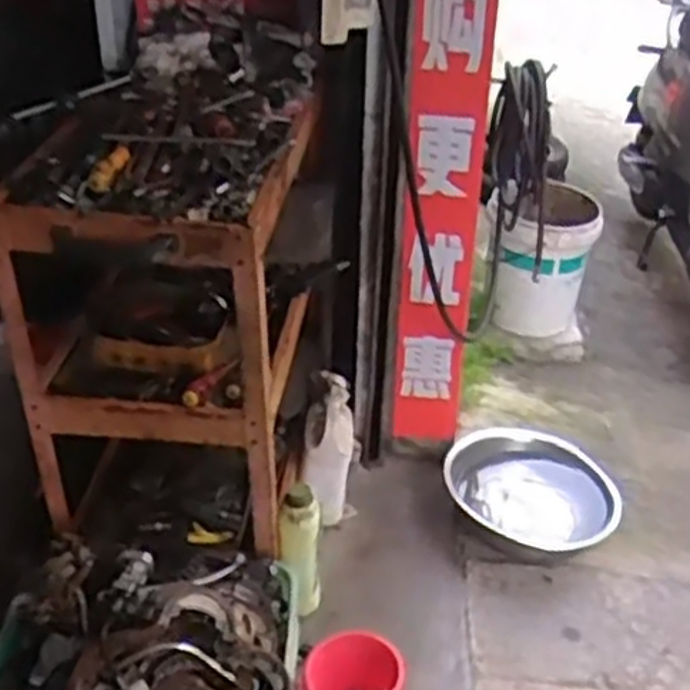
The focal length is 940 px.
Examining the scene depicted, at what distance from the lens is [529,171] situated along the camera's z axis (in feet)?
6.326

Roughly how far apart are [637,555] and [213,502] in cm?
91.9

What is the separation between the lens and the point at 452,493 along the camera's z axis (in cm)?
199.0

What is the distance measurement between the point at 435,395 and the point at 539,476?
0.964 feet

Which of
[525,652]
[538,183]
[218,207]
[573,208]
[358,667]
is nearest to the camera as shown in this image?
[218,207]

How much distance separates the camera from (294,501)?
1588mm

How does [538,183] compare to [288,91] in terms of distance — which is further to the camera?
[538,183]

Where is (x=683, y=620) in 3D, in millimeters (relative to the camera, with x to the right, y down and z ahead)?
(674, 550, 1817)

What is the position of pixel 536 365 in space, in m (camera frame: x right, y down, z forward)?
(0.578, 0.063, 2.803)

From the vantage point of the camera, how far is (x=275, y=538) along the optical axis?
1.589m

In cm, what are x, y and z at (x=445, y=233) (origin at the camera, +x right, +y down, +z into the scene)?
(19.4, -21.5, 180.5)

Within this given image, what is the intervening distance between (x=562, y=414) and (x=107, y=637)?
1.482 m

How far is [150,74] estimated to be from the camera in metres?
1.689

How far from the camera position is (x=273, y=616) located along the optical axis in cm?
149.6

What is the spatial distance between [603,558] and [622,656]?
0.877 feet

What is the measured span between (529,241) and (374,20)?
134.6 centimetres

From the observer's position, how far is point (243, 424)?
1.470 metres

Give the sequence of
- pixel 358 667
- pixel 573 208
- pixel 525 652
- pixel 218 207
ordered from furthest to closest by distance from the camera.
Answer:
pixel 573 208, pixel 525 652, pixel 358 667, pixel 218 207

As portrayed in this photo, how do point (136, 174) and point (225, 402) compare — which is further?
point (225, 402)

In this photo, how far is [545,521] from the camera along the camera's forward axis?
1958 mm

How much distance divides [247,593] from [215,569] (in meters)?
0.063

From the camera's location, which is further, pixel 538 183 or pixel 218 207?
pixel 538 183

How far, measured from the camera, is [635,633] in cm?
175.9
